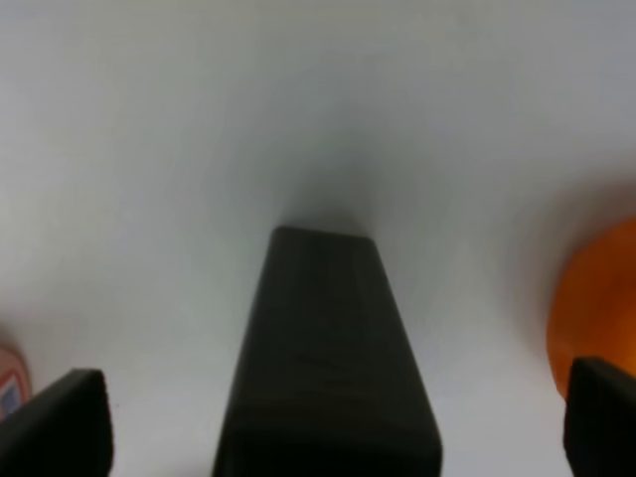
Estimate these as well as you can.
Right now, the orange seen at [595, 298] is 3.4 in from the gripper tips.
